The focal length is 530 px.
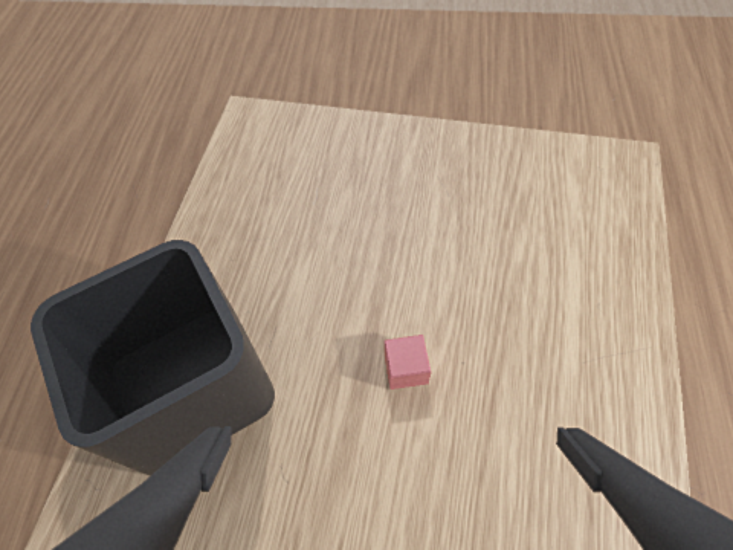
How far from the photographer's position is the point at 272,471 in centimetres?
31.4

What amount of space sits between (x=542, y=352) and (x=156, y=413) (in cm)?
23.6

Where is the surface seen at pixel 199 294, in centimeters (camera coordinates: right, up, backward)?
(-10.9, -1.2, -34.0)

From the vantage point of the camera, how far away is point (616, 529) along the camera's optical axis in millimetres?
294

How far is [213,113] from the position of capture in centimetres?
46.4

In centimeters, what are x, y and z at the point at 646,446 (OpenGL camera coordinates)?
(16.5, -10.1, -31.4)

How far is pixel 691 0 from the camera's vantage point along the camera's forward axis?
1.679 meters

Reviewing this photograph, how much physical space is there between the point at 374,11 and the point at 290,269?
303 millimetres

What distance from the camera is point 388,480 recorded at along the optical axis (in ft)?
1.015

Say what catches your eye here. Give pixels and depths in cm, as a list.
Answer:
- bin [145,356]: 34.9 cm
- block [406,361]: 31.9 cm

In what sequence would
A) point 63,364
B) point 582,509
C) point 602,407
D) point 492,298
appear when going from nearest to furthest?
1. point 63,364
2. point 582,509
3. point 602,407
4. point 492,298

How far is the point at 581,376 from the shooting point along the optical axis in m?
0.336

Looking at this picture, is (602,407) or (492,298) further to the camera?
(492,298)

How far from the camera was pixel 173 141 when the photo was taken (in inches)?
17.70

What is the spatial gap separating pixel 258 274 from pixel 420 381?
0.140 m

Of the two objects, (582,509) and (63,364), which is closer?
(63,364)

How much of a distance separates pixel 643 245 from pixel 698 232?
0.043 meters

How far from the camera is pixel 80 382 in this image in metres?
0.283
